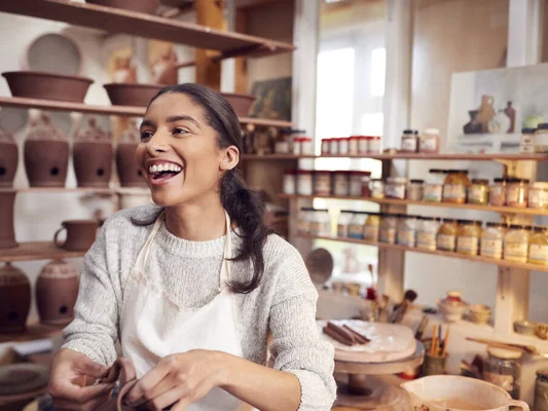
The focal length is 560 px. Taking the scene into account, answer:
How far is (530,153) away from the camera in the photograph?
2040mm

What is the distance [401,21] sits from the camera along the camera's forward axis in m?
2.69

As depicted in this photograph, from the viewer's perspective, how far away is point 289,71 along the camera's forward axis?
132 inches

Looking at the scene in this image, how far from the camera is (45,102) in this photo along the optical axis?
2261 millimetres

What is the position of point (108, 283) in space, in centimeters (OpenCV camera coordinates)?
(-40, 19, 137)

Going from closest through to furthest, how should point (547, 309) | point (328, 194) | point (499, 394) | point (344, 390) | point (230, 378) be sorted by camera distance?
point (230, 378), point (499, 394), point (344, 390), point (547, 309), point (328, 194)

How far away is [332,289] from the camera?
9.82ft

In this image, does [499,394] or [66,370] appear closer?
[66,370]

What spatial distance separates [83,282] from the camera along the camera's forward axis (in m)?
1.39

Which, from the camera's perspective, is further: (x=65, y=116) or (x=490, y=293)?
(x=65, y=116)

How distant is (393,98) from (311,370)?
1819 mm

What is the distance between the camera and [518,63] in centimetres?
225

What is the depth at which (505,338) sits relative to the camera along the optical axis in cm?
225

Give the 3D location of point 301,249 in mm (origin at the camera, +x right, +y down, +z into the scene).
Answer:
(158, 248, 3207)

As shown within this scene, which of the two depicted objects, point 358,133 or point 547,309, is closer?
point 547,309

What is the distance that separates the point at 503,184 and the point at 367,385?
914 millimetres

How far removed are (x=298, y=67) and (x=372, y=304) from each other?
140cm

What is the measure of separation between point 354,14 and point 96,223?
5.52 ft

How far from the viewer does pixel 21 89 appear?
2292 mm

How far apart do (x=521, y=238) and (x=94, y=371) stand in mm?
1594

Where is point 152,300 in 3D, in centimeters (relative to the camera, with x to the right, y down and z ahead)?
(-29, 22, 134)

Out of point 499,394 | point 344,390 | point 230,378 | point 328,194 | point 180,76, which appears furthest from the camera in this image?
point 180,76

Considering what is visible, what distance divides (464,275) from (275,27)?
1.88m
